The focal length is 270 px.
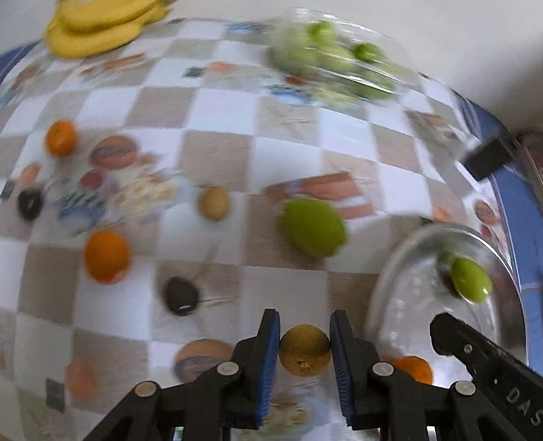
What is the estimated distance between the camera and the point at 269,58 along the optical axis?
316 mm

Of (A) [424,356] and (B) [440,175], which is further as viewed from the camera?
(B) [440,175]

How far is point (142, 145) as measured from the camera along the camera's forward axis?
22.8 cm

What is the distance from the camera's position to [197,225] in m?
0.209

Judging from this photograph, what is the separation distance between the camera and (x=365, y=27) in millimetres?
322

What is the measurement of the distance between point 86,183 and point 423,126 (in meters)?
0.409

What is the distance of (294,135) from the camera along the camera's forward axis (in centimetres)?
26.3

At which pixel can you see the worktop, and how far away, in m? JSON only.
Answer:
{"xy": [217, 119], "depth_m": 0.253}

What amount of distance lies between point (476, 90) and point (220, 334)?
2.036 feet

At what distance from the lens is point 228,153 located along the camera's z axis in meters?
0.240

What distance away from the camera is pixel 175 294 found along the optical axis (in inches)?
6.54

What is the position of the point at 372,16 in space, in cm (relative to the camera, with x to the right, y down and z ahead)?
(14.7, -33.5, 32.8)

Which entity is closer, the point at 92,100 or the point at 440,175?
the point at 92,100

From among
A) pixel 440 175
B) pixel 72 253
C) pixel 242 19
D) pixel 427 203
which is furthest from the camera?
pixel 242 19

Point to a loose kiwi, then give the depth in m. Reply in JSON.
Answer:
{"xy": [213, 202], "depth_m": 0.196}

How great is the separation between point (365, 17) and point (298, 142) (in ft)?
0.946

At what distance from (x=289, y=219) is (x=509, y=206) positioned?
0.383 meters

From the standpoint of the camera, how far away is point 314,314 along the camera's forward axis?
197 millimetres

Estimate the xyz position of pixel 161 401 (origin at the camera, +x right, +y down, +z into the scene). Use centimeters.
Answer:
(-3.5, 5.3, 6.4)

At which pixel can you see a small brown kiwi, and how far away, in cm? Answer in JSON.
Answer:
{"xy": [304, 350], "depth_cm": 10.9}
